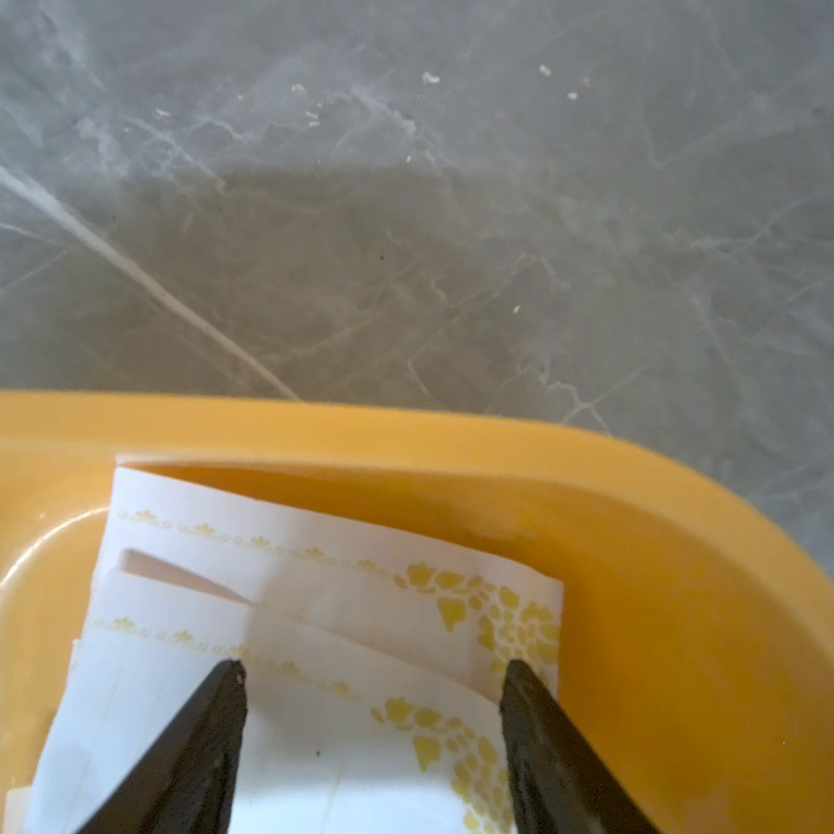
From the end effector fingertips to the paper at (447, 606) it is 0.9 inches.
